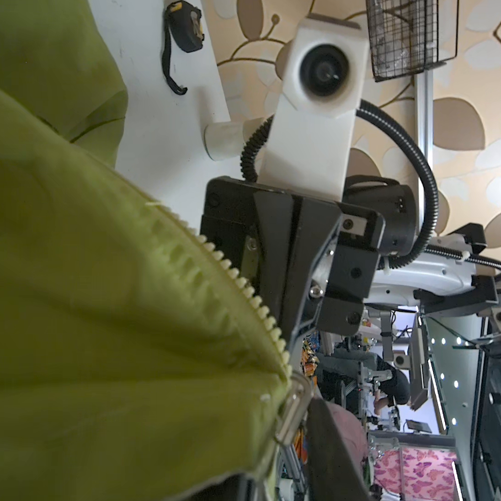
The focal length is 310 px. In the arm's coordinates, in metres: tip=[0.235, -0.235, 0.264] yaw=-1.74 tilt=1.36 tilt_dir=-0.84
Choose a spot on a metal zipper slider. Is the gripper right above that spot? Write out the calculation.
Metal zipper slider: pixel (291, 410)
Where the gripper would land: left of the image
Offset right in the image ≈ -0.010 m, after correcting for the viewing angle (in raw pixels, the point is right of the landing spot)
Offset up in the image ≈ 0.003 m
Image right, in the arm's axes = (cos(yaw), sin(yaw)) = (cos(-1.74), sin(-1.74)) = (-0.168, -0.986)
Image up, in the arm's axes = (-sin(yaw), cos(yaw)) = (0.986, -0.168)
Move = offset right × image right + offset up × image up = -0.010 × (-0.168, -0.986) + 0.003 × (0.986, -0.168) = (0.005, 0.009) m
Goal = tip + move = (0.235, -0.235) + (0.005, 0.009) = (0.240, -0.226) m
Distance to move = √(0.005² + 0.009²) = 0.010 m
Lined up (within 0.02 m)? 0.010 < 0.02, so yes
